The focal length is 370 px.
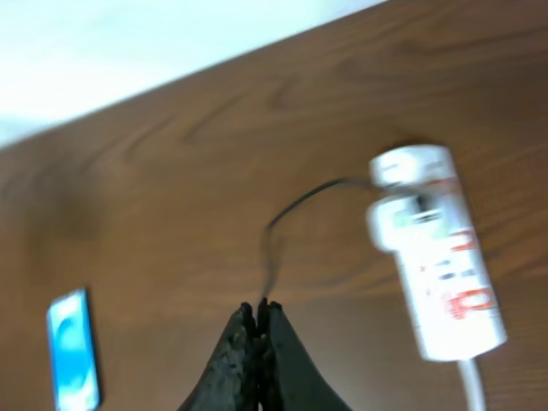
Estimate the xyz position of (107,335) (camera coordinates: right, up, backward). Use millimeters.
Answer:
(-228, -177, -488)

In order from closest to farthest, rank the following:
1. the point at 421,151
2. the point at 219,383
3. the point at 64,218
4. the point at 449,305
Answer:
the point at 219,383
the point at 449,305
the point at 421,151
the point at 64,218

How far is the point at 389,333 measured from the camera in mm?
382

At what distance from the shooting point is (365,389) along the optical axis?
14.81 inches

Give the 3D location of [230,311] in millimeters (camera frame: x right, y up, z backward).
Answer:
(-54, -126, -442)

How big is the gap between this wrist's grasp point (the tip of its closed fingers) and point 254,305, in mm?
350

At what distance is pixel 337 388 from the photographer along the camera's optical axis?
0.38 meters

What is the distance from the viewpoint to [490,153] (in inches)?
15.59

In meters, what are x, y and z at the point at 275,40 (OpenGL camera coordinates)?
(0.001, 0.230, -0.517)

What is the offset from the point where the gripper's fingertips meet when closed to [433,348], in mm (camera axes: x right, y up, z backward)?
(152, -96, -254)

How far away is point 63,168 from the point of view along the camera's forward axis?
23.45 inches

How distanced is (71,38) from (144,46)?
0.300 feet

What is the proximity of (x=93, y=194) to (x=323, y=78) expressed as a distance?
0.39 metres

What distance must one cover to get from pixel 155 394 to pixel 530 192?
468 millimetres

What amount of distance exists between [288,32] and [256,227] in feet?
0.89

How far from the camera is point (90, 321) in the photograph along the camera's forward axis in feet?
1.65

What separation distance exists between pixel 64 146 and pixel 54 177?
0.06 m

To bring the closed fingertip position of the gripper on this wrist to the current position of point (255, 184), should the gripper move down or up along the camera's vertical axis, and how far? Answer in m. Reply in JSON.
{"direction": "up", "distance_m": 0.061}

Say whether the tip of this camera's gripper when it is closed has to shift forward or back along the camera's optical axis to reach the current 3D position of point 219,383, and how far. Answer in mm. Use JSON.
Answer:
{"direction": "back", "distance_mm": 33}

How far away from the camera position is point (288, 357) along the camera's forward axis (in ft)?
0.23

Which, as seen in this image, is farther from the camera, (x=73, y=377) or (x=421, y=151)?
(x=73, y=377)

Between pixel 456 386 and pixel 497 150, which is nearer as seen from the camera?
pixel 456 386

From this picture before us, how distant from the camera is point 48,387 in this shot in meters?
0.50

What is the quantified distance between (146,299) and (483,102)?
463 millimetres

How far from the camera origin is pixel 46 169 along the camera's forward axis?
1.998 feet

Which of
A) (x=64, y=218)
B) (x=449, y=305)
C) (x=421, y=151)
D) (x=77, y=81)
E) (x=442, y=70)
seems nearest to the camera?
(x=449, y=305)
